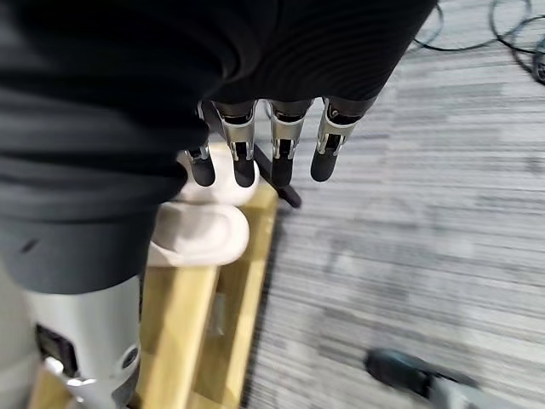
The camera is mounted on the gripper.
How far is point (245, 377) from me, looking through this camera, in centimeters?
About 66.7 cm.

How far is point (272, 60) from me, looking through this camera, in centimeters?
About 6.8 cm.

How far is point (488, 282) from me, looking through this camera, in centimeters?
About 53.1 cm.

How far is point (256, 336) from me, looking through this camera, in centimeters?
About 68.4 cm.

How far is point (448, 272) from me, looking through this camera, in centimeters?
About 56.3 cm.

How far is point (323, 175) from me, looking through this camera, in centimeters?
About 17.8 cm.

